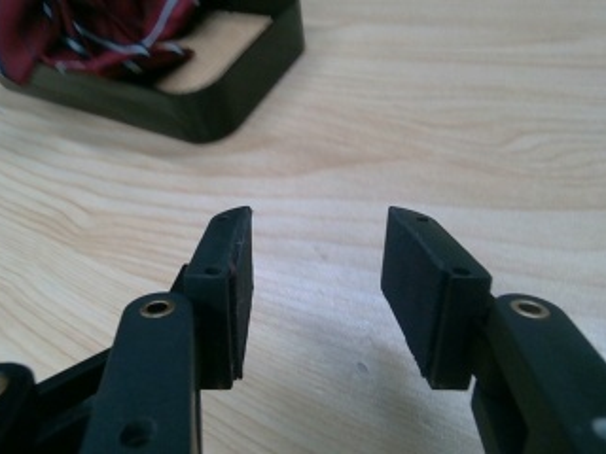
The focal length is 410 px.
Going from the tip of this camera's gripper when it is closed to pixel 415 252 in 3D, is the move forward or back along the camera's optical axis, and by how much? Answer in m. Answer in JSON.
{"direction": "back", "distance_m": 0.027}

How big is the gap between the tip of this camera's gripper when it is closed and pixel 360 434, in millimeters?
53

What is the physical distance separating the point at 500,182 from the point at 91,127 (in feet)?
0.67

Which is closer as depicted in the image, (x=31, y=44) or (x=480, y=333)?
(x=480, y=333)

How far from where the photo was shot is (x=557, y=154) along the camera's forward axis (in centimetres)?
15.9

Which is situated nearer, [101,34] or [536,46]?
[536,46]

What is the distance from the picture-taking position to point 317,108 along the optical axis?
0.20 meters

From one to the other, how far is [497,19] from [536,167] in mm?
103

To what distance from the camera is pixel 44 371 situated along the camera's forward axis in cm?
14.0

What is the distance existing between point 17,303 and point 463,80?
0.21 meters

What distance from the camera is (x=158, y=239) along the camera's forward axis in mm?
166

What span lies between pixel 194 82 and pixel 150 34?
0.06 m

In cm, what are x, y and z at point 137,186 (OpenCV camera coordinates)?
(-7.7, -1.9, 18.6)

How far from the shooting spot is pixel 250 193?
0.565ft

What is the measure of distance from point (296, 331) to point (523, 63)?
16.1 centimetres

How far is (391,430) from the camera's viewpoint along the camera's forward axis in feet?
0.38

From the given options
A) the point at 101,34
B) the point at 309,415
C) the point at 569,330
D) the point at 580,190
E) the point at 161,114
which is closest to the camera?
the point at 569,330

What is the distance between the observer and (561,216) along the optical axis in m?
0.14

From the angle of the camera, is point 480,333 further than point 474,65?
No

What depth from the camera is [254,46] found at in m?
0.19

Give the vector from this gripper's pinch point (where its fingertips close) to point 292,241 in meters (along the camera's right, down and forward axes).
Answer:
(-0.008, -0.001, 0.042)

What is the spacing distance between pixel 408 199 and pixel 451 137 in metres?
0.04

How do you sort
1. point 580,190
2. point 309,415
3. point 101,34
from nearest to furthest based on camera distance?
1. point 309,415
2. point 580,190
3. point 101,34

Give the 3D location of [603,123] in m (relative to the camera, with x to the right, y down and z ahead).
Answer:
(0.117, -0.040, 0.164)

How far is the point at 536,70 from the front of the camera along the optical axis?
18.8cm

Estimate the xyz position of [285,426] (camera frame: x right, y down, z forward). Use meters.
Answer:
(-0.005, 0.058, 0.119)

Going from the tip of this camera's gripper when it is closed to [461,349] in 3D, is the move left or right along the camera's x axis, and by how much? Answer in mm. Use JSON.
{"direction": "right", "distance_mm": 25}
